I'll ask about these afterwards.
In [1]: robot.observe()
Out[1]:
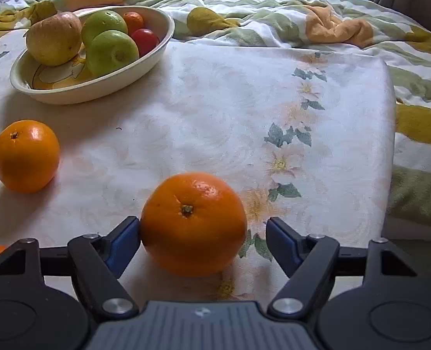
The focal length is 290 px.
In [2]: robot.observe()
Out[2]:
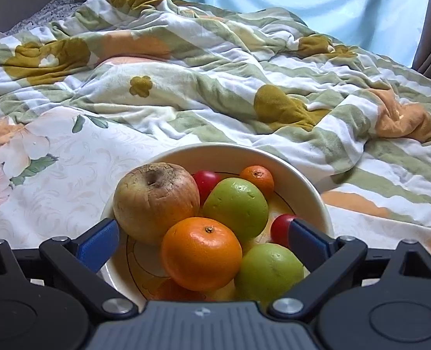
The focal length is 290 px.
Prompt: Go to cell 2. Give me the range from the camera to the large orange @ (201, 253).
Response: ~7.1 inches.

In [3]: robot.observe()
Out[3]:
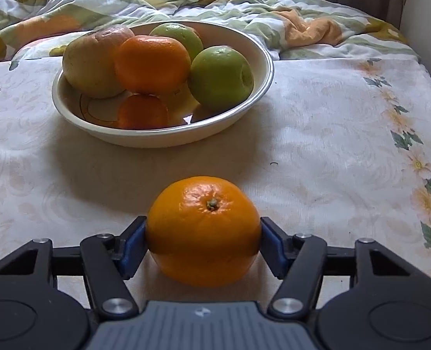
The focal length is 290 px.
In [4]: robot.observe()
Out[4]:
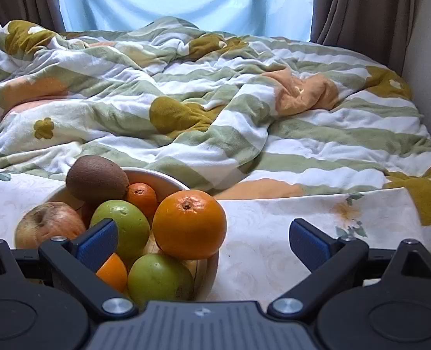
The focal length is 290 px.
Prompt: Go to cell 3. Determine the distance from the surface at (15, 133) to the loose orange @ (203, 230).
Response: ~8.7 inches.

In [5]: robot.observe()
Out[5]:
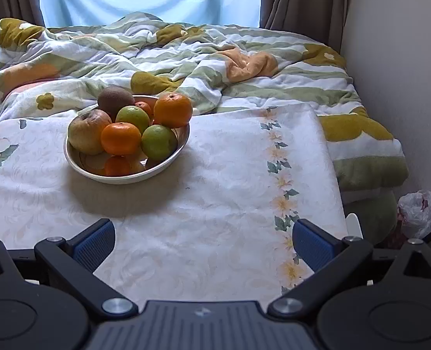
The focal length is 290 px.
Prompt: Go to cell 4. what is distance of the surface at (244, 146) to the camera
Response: ~22.9 inches.

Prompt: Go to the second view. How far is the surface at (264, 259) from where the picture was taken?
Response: ~7.6 inches.

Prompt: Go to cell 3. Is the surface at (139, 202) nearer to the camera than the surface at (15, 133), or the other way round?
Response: The surface at (139, 202).

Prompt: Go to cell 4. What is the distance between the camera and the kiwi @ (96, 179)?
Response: ~10.0 inches.

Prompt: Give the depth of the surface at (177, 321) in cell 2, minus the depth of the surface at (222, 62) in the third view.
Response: -5.8 inches.

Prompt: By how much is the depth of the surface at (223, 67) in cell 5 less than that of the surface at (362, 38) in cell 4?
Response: 6.3 inches.

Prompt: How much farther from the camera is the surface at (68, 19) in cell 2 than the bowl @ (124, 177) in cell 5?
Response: 20.8 inches.

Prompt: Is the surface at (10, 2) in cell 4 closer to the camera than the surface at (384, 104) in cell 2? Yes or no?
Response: No.

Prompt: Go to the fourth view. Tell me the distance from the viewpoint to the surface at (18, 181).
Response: ~13.1 inches.

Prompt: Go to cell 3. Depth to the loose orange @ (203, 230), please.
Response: ~4.3 inches.

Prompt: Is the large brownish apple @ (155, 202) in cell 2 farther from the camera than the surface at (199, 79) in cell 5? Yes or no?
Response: No.

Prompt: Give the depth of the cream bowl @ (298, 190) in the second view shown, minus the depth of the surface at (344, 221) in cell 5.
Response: -3.1 inches.

